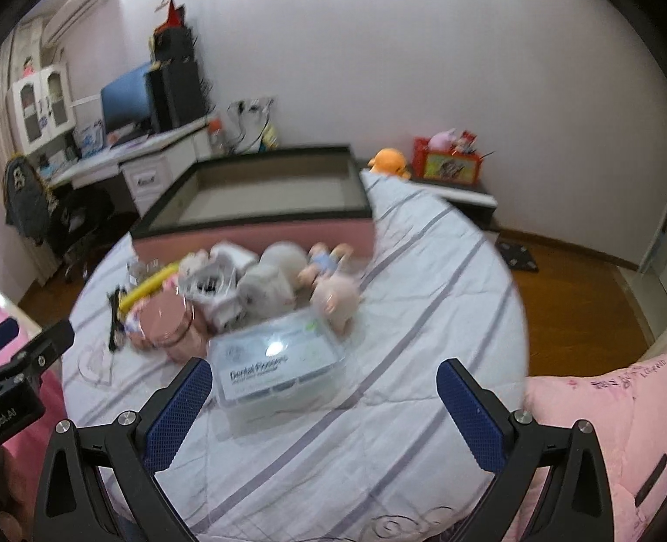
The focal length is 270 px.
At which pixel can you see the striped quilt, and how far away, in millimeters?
[415, 292], 250 millimeters

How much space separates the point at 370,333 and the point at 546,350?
1249 mm

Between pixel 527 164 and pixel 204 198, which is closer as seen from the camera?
pixel 204 198

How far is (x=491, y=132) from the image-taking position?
3.830 ft

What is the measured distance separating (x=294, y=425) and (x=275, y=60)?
152.9cm

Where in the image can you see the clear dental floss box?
(279, 369)

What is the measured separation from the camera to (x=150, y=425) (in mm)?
56

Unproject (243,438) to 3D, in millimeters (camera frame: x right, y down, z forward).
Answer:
(-60, 113, 148)

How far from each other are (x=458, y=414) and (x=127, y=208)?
8.424 feet

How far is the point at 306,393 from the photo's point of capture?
0.177 meters

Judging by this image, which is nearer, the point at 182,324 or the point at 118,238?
the point at 182,324

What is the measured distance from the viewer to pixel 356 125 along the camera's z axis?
50.45 inches

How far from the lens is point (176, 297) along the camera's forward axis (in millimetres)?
179

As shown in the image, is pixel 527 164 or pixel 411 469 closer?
pixel 411 469

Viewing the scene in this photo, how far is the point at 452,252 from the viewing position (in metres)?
0.293

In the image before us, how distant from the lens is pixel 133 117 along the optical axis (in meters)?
1.093

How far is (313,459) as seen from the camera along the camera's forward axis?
14.0cm

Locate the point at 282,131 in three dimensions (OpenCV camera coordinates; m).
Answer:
(-0.278, -0.782, 1.336)

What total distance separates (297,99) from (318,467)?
150.1 cm
